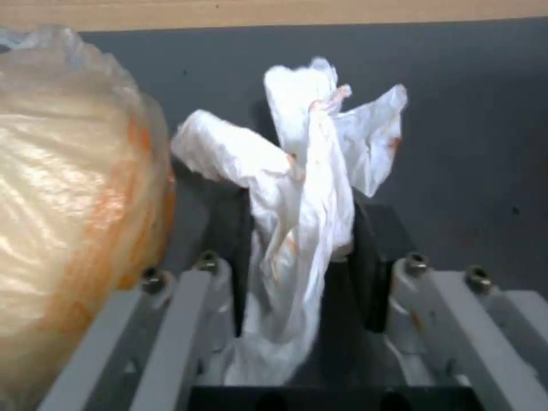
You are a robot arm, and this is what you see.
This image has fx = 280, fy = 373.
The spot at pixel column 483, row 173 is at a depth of 15.9 cm.
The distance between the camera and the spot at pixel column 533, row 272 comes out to 13.4 cm.
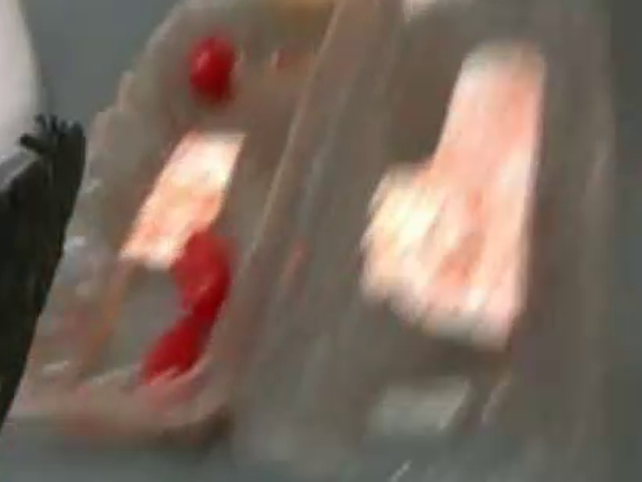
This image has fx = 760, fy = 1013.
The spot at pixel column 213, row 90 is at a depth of 37.4 cm.
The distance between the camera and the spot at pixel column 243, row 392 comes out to 27.2 cm.
